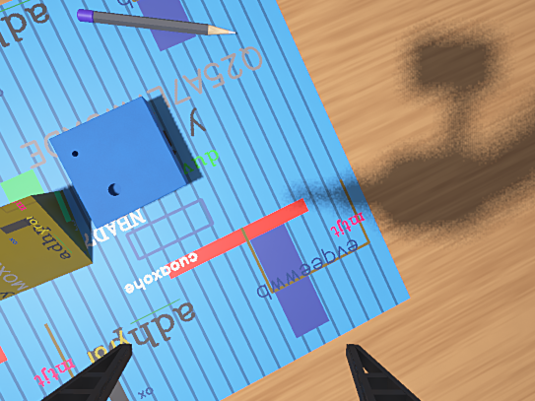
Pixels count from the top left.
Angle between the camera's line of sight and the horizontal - 81 degrees
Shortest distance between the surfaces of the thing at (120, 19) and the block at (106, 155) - 5.8 cm
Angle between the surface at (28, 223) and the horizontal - 43 degrees
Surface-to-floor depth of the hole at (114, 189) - 0.7 cm
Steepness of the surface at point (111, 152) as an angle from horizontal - 0 degrees
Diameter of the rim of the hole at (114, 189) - 1.0 cm
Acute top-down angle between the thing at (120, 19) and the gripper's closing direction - 4 degrees
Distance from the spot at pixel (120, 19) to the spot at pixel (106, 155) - 11.0 cm
